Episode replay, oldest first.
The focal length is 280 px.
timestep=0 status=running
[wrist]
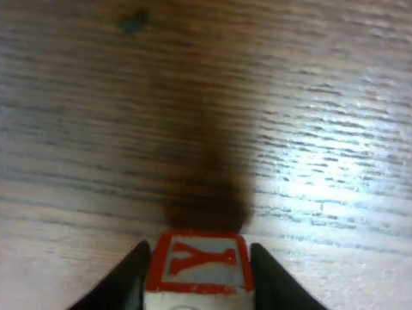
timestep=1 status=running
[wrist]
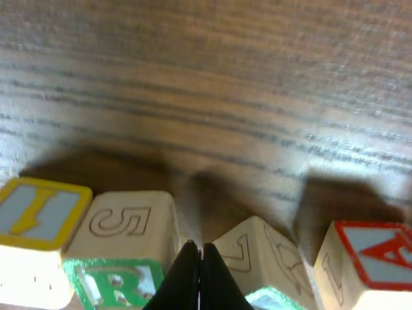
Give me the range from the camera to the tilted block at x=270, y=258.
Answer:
0.095 m
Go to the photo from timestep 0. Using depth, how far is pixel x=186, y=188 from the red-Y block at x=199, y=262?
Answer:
0.023 m
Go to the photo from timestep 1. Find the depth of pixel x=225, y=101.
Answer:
0.085 m
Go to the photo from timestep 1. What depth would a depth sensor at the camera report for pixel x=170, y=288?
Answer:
0.063 m
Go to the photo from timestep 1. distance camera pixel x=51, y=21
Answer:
0.074 m
